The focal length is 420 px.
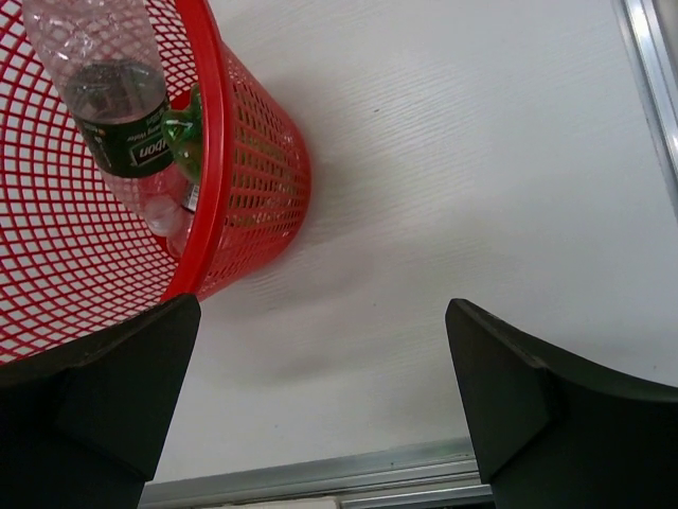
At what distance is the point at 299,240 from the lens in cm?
39.0

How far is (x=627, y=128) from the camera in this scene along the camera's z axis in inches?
12.28

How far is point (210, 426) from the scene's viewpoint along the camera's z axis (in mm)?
438

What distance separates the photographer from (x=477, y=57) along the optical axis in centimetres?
33.5

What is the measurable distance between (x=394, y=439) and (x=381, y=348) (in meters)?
0.087

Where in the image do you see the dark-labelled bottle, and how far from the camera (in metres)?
(117, 106), 0.258 metres

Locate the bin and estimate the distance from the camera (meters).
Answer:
(249, 180), 0.225 meters

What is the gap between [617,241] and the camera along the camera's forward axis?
0.320 metres

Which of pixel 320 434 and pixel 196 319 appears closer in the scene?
pixel 196 319

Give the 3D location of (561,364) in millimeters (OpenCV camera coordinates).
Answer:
(46, 21, 85)

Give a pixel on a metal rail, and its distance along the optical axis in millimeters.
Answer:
(371, 472), 408 millimeters

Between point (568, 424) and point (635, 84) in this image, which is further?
point (635, 84)

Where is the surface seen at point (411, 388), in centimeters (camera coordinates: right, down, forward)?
(6.5, 11.5, 37.4)

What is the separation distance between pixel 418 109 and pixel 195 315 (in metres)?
0.276

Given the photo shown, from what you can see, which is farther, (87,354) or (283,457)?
(283,457)

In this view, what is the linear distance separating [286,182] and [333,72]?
135mm

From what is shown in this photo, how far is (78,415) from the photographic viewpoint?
8.2cm

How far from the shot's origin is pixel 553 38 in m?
0.320

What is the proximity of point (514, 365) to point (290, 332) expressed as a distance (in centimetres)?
32.5

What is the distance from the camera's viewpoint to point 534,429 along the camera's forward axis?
0.082 meters
